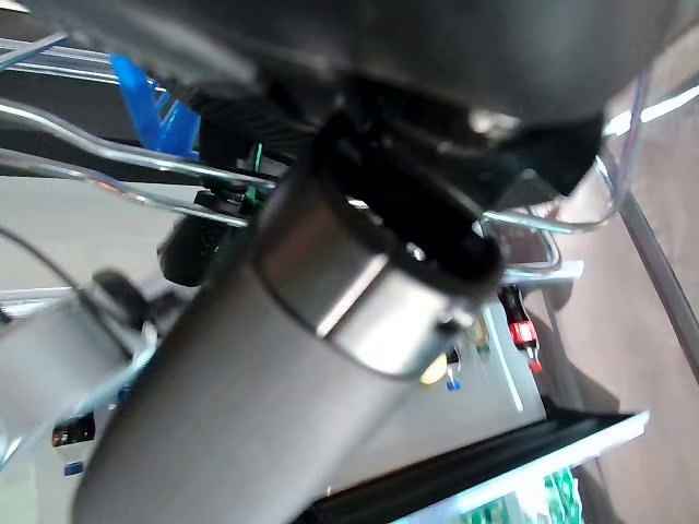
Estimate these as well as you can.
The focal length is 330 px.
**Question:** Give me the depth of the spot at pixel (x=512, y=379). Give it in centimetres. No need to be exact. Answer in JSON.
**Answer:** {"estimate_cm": 106}

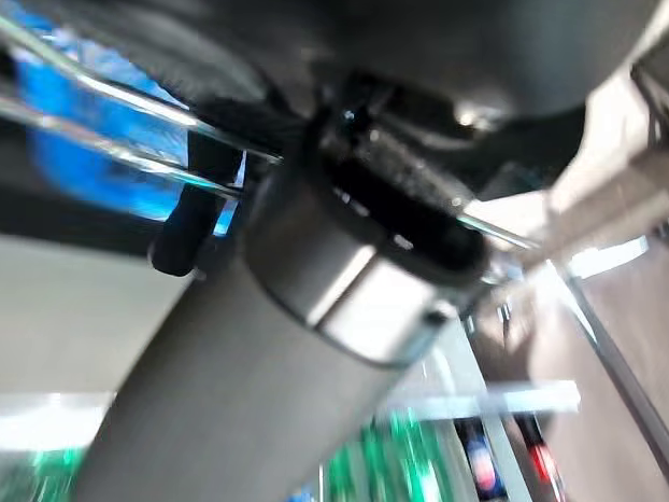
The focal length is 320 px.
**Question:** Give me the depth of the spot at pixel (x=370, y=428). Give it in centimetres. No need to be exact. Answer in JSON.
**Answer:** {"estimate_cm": 79}

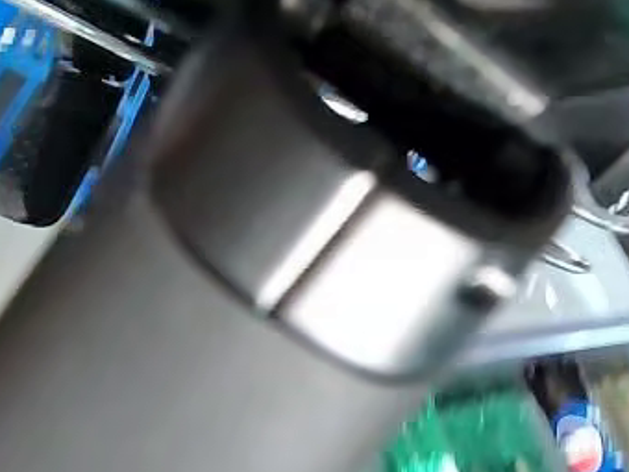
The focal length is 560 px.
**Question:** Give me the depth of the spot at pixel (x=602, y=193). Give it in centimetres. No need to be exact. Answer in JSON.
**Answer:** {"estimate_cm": 121}

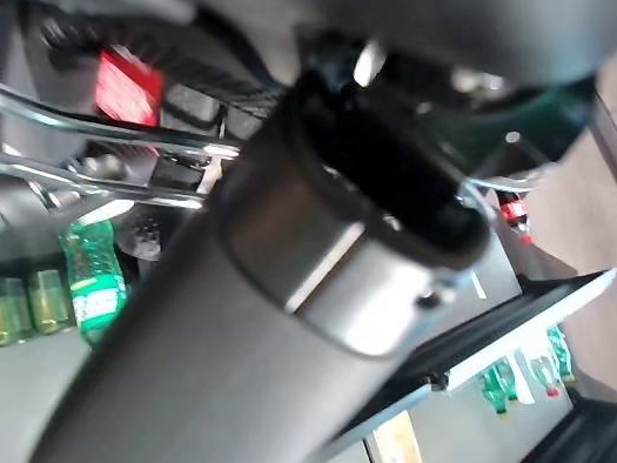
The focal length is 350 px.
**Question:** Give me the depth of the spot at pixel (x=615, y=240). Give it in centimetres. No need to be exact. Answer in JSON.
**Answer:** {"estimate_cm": 116}

